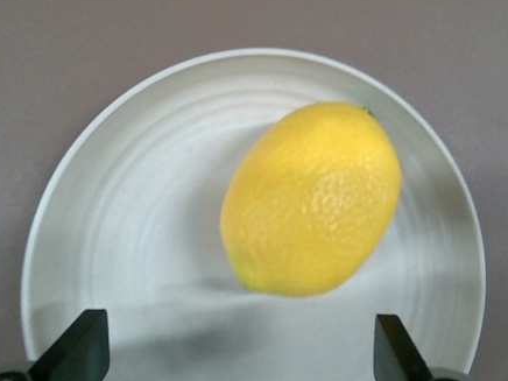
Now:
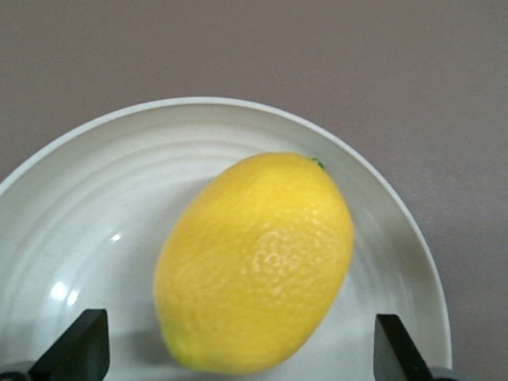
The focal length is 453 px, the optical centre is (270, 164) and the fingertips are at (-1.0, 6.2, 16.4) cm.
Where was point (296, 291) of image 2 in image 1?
[350, 228]
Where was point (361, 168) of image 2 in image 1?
[409, 116]
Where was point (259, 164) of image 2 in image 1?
[316, 113]
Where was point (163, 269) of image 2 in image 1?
[231, 206]
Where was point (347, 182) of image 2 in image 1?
[394, 129]
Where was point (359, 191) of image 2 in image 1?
[405, 138]
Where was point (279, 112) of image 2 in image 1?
[331, 62]
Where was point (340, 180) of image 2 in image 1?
[388, 127]
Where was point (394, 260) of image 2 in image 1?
[436, 203]
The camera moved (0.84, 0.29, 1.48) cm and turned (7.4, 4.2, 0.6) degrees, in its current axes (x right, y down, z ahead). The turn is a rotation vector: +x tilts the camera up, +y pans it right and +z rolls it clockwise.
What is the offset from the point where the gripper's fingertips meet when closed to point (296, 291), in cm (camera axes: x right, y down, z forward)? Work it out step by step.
Match in image 1: (350, 228)
Lens distortion: small
With the camera's turn undone = (350, 228) rotated by (-7.4, -4.2, -0.6) degrees = (319, 287)
Disparity in x = 319 - 296 = 23 px
Pixels from centre = 319 - 270 = 49 px
Depth = (focal length · move right - pixels from centre · move ahead) / disparity = (453 · 0.84 - 49 · 1.48) / 23 = (380.52 - 72.52) / 23 = 308 / 23 = 13.4 cm
Right of the camera = (x - centre x) · depth / focal length = (296 - 270) · 13.4 / 453 = 0.8 cm
Down from the camera = (y - centre y) · depth / focal length = (291 - 164) · 13.4 / 453 = 3.8 cm
From the fingertips = (right, down, depth) - fingertips = (0.8, 3.8, 13.4) - (-1.0, 6.2, 16.4) = (1.8, -2.4, -3.0) cm
Would closing now pinch that exact spot? no
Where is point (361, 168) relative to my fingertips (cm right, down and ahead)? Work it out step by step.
Match in image 1: (409, 116)
Lens distortion: small
With the camera's turn undone = (409, 116) rotated by (-7.4, -4.2, -0.6) degrees = (373, 174)
Disparity in x = 373 - 361 = 12 px
Pixels from centre = 373 - 270 = 103 px
Depth = (focal length · move right - pixels from centre · move ahead) / disparity = (453 · 0.84 - 103 · 1.48) / 12 = (380.52 - 152.44) / 12 = 228.08 / 12 = 19.0 cm
Right of the camera = (x - centre x) · depth / focal length = (361 - 270) · 19.0 / 453 = 3.8 cm
Down from the camera = (y - centre y) · depth / focal length = (168 - 164) · 19.0 / 453 = 0.2 cm
From the fingertips = (right, down, depth) - fingertips = (3.8, 0.2, 19.0) - (-1.0, 6.2, 16.4) = (4.8, -6.0, 2.6) cm
Would closing now pinch that exact spot? no
